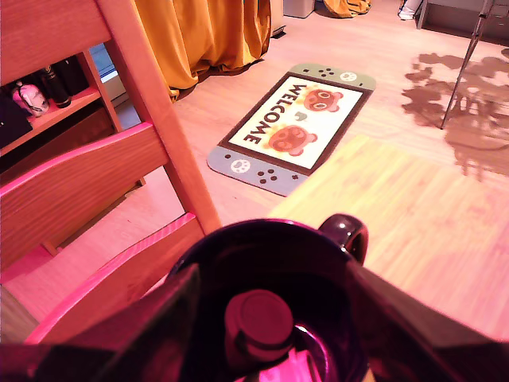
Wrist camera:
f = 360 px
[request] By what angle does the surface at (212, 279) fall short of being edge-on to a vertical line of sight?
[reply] Approx. 10°.
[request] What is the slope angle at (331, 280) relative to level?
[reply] Approx. 75°.
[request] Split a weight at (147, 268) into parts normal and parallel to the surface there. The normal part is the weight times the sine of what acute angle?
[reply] Approx. 10°.
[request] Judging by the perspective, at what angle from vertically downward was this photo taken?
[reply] Approx. 44°.
